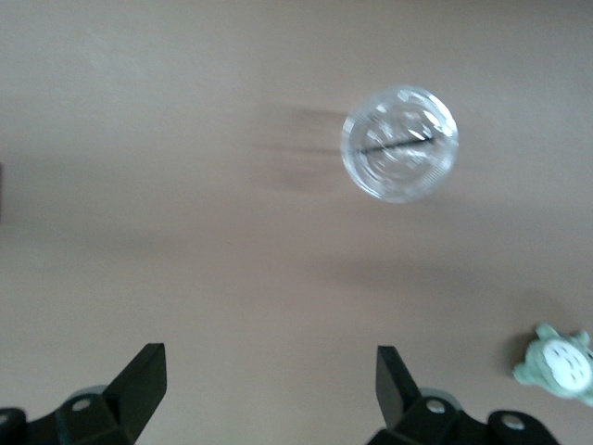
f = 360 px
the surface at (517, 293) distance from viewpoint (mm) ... 497
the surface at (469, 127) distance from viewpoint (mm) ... 440
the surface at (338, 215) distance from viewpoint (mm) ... 469
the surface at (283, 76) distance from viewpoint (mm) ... 426
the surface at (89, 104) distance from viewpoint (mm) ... 434
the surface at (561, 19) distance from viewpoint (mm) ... 411
